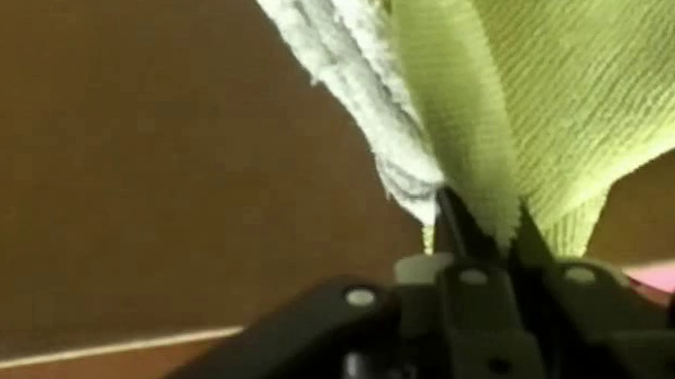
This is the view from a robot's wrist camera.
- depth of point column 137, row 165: 0.236 meters
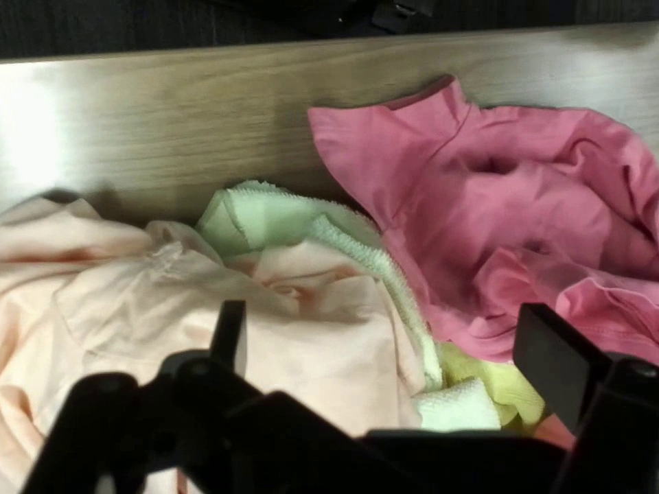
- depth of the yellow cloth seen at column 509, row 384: 0.329 meters
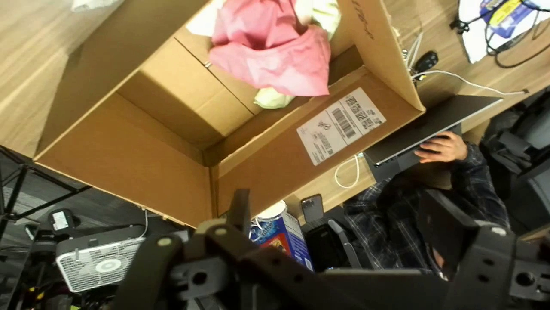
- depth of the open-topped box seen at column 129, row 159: 0.548 meters
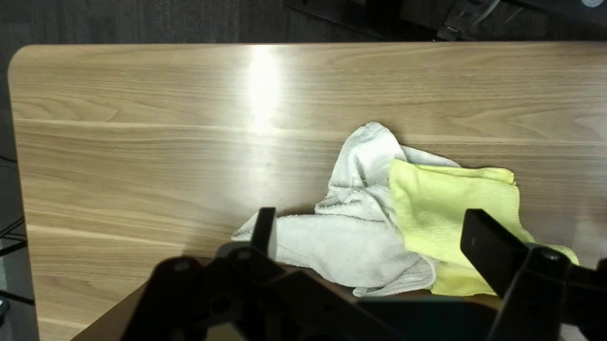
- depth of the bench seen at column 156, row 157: 0.505 meters
